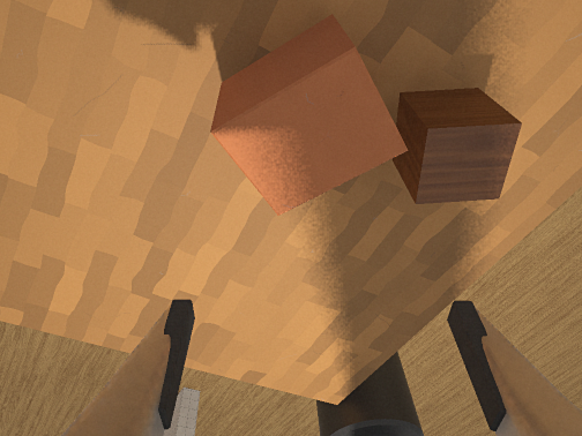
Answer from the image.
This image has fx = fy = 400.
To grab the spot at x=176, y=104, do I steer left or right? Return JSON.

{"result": "left"}

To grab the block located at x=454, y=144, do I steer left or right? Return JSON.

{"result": "right"}

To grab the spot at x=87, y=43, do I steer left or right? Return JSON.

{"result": "left"}

